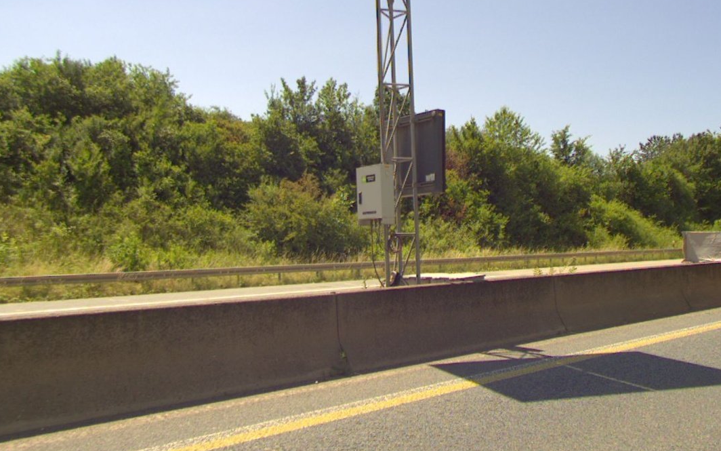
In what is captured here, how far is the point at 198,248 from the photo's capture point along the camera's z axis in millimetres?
30432

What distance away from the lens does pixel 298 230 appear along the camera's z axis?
1290 inches

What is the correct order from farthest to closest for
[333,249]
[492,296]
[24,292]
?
1. [333,249]
2. [24,292]
3. [492,296]

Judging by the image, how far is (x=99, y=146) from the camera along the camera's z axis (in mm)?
31508

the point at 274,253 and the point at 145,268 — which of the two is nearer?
the point at 145,268

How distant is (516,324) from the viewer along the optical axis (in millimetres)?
8774

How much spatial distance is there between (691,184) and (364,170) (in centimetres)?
6833

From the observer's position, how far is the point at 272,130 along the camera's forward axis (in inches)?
1515

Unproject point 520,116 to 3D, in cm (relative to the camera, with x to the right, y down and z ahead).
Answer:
(1243, -815, 5232)

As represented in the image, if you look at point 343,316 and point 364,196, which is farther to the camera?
point 364,196

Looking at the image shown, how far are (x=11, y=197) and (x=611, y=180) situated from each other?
172ft

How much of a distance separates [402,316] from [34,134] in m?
29.2

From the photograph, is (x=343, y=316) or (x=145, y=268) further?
(x=145, y=268)

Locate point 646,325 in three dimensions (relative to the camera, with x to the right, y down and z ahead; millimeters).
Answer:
(4175, 1404, 9835)

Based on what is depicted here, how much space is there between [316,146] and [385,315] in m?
34.0

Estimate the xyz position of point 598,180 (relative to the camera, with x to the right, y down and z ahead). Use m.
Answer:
(19.87, -3.68, 56.18)

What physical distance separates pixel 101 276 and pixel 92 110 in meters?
15.3

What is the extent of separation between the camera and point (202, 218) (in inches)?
1242

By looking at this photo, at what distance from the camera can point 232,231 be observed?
3191 cm

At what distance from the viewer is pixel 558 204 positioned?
52.8m

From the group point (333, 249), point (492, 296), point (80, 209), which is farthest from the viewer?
point (333, 249)

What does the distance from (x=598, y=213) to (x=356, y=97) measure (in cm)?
2244

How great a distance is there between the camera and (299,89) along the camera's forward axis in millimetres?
42920
